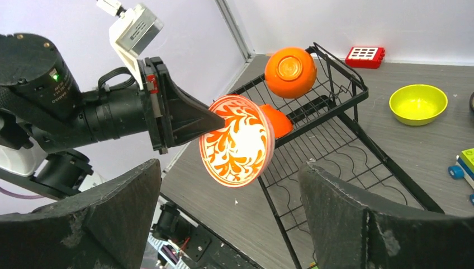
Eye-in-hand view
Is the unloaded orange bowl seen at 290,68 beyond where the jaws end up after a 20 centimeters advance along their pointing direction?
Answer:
yes
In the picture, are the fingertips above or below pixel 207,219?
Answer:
above
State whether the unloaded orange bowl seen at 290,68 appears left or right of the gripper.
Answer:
right
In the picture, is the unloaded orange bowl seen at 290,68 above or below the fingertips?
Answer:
above
